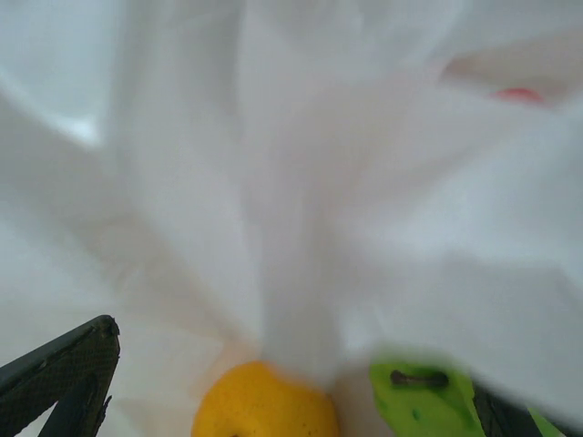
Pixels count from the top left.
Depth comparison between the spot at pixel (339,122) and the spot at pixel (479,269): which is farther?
spot at pixel (339,122)
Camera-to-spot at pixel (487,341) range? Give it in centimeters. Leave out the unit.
18.0
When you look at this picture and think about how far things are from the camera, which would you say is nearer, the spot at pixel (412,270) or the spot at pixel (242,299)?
spot at pixel (412,270)
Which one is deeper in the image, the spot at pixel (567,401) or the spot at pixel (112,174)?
spot at pixel (112,174)
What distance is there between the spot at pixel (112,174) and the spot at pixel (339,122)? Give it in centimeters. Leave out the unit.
21.3
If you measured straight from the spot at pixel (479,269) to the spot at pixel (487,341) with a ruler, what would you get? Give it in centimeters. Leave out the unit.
3.6
